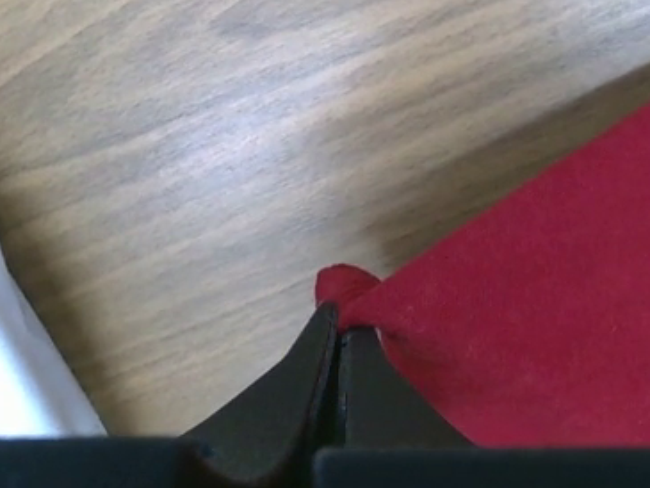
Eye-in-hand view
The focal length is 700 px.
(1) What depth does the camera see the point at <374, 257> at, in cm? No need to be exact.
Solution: About 19cm from the camera.
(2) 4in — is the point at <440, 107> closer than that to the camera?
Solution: no
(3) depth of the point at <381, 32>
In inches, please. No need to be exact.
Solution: Roughly 7in.
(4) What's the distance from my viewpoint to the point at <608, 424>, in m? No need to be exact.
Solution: It's about 0.19m away.
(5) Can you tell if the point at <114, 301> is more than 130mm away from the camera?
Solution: yes
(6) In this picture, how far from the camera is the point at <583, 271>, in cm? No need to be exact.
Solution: It's 18cm away.
